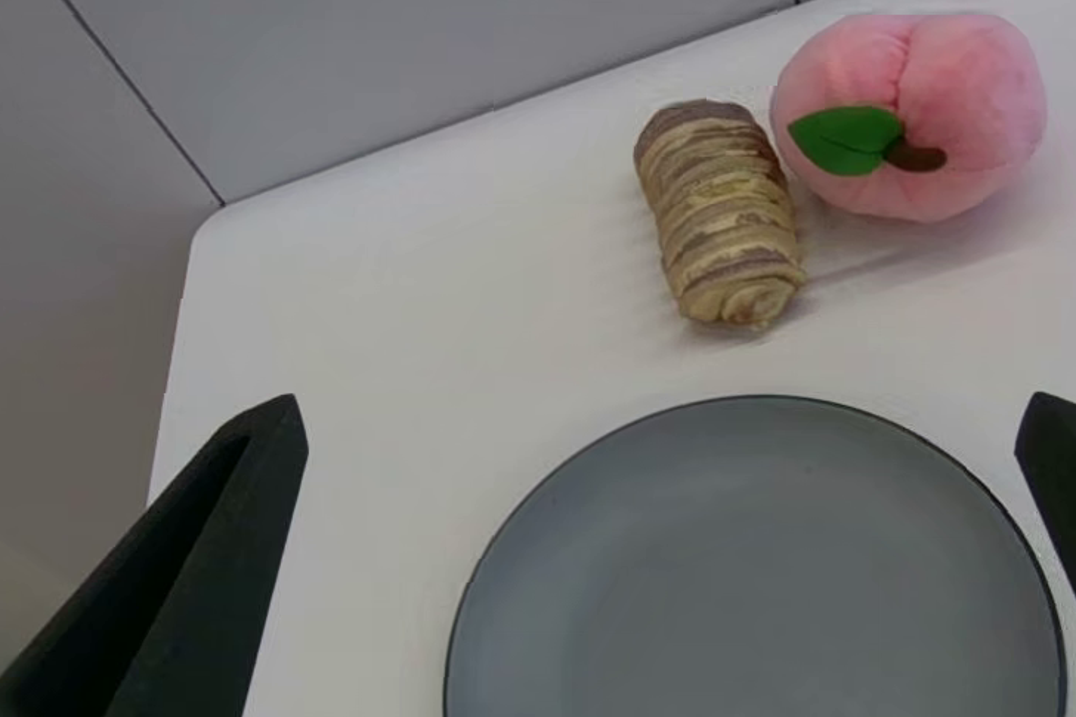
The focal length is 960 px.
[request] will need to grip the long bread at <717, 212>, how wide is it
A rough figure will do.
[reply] 7 centimetres wide.
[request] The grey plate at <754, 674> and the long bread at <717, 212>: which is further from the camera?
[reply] The farther one is the long bread.
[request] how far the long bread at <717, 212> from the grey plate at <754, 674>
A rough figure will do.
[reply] Roughly 22 centimetres.
